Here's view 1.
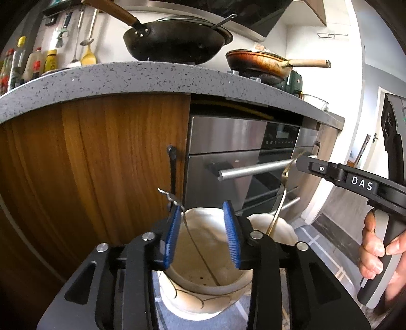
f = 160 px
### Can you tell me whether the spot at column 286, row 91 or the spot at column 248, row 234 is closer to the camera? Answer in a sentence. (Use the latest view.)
Looking at the spot at column 286, row 91 and the spot at column 248, row 234, what sits nearer the lens is the spot at column 248, row 234.

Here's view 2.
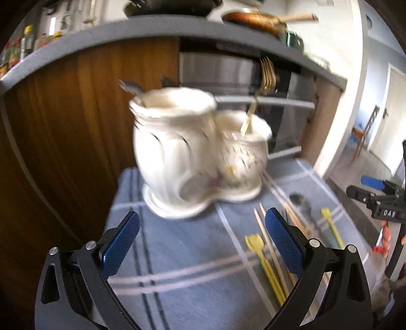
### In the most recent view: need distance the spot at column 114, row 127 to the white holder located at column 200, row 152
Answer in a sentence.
The spot at column 114, row 127 and the white holder located at column 200, row 152 are 10.4 in apart.

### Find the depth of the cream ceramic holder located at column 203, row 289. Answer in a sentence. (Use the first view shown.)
Seen from the camera, the cream ceramic holder located at column 203, row 289 lies at a depth of 3.1 in.

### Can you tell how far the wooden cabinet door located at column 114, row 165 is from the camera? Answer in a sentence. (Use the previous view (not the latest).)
The camera sees the wooden cabinet door located at column 114, row 165 at a depth of 9.1 in.

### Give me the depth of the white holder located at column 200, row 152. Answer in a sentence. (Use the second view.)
Judging by eye, the white holder located at column 200, row 152 is 5.6 in from the camera.

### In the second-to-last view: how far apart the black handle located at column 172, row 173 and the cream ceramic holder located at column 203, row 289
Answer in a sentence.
Between the black handle located at column 172, row 173 and the cream ceramic holder located at column 203, row 289, the distance is 8.4 in.

